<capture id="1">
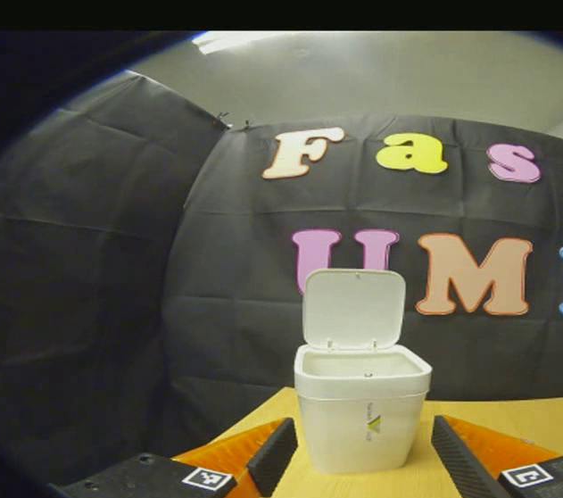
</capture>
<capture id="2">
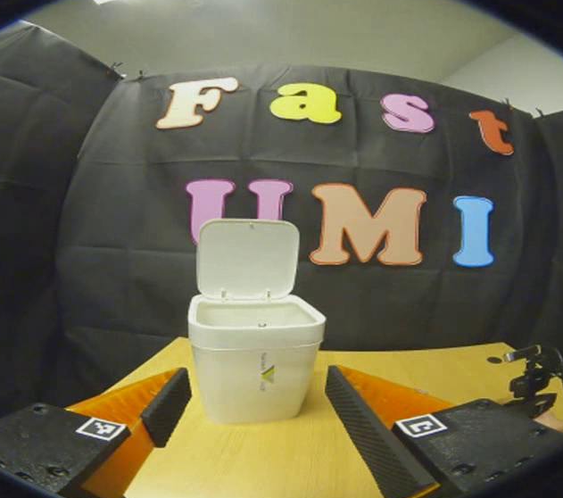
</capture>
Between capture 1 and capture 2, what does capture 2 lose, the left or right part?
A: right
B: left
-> B
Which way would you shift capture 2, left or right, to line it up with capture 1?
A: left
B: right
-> B
